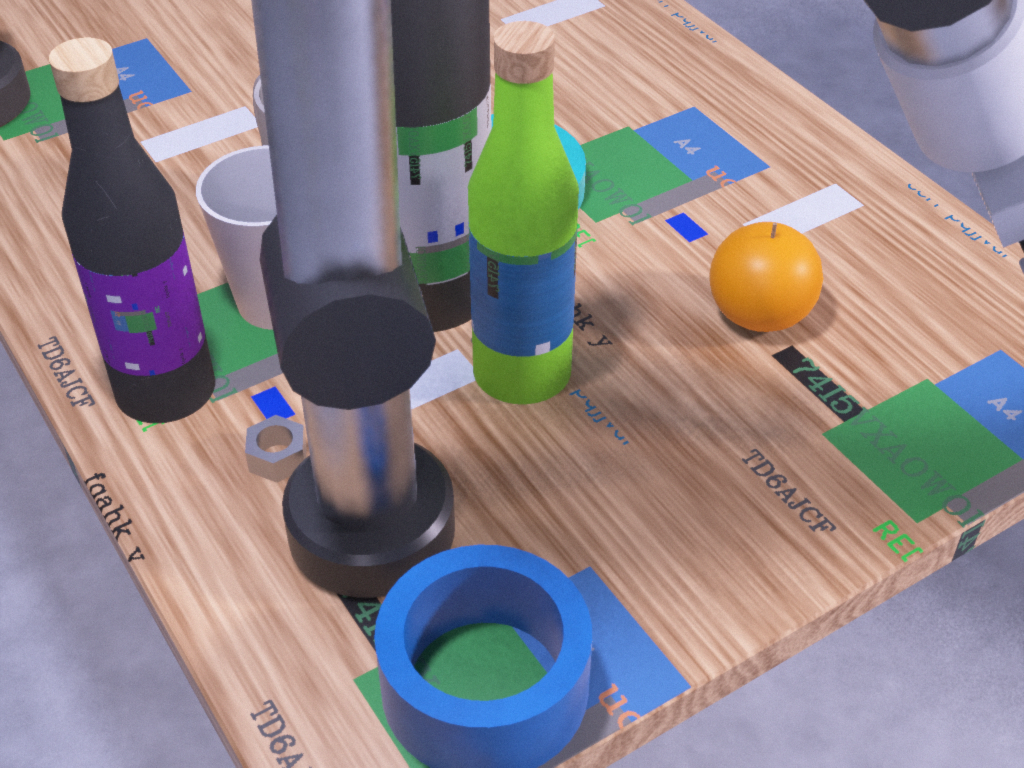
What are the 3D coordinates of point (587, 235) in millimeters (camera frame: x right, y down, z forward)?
(51, -100, 945)

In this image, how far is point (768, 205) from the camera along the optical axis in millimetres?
967

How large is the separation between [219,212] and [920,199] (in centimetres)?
47.5

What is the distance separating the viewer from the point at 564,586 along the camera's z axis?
68.4 centimetres

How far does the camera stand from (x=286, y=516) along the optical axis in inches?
28.94

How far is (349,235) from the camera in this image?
23.04 inches

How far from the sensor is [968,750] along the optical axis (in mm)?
1345

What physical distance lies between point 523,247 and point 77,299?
0.323 meters

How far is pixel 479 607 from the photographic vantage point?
717 mm

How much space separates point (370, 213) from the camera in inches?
22.93

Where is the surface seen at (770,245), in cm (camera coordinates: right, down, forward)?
(15.4, -8.3, 84.0)

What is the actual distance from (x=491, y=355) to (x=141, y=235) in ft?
0.684

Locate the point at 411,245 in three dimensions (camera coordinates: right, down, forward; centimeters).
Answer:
(-5.9, -8.2, 82.8)

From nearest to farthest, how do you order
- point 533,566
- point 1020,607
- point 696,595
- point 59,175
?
point 533,566 → point 696,595 → point 59,175 → point 1020,607

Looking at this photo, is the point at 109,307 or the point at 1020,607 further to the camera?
the point at 1020,607

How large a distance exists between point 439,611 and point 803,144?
0.490 meters

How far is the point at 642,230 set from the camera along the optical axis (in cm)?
94.9

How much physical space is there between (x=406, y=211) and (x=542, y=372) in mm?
122

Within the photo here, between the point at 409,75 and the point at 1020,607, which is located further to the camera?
the point at 1020,607

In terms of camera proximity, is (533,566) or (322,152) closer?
(322,152)

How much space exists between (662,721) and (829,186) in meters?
0.439

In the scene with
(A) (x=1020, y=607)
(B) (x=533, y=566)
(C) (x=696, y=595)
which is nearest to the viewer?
(B) (x=533, y=566)

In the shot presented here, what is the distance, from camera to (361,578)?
2.368 ft
